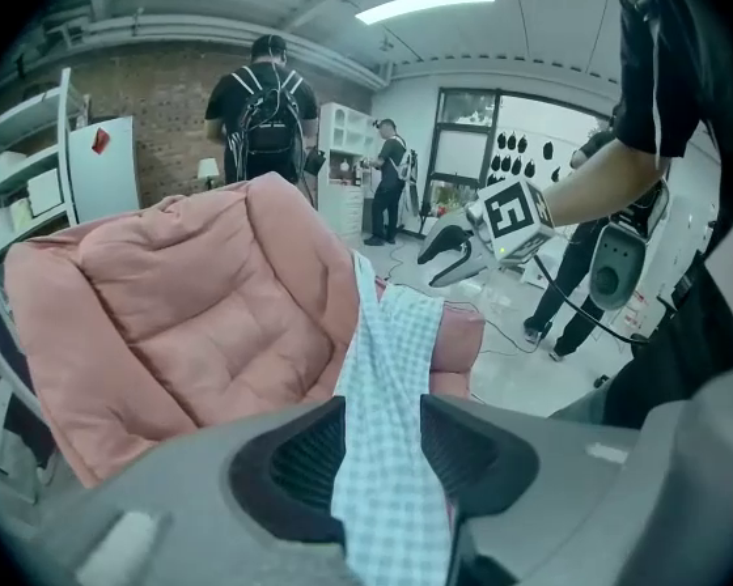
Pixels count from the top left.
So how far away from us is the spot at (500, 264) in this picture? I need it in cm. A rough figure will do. 22
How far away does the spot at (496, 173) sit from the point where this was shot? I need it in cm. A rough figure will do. 232
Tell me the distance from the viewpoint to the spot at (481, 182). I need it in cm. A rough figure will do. 255
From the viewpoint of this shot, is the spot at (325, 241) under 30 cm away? nope
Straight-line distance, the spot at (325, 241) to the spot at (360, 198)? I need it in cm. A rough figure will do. 276
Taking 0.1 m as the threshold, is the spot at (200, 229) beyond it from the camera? yep
